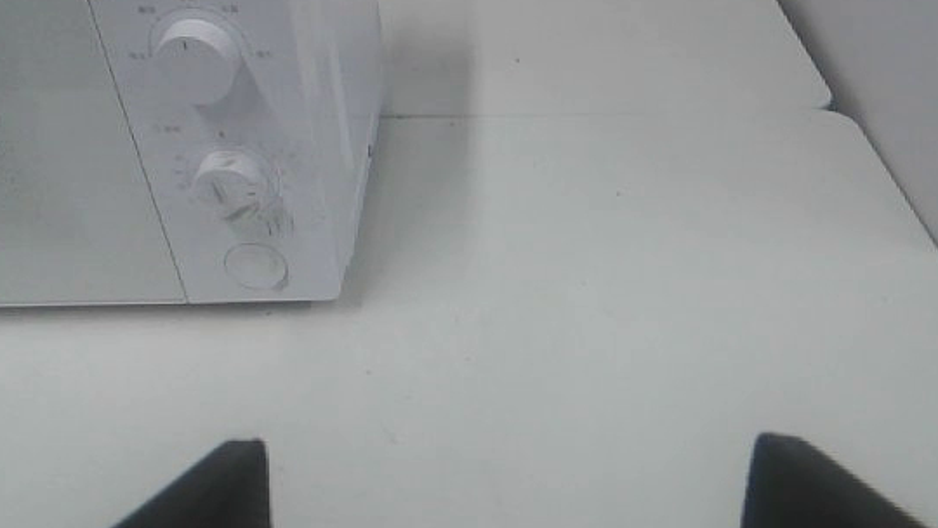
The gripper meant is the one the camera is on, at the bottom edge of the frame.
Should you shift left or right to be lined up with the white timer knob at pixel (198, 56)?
For the white timer knob at pixel (198, 56), it's left.

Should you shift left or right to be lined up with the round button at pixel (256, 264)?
For the round button at pixel (256, 264), it's left.

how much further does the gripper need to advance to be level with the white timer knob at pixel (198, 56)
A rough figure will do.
12in in the pointing direction.

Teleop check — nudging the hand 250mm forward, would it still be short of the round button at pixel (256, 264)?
Yes

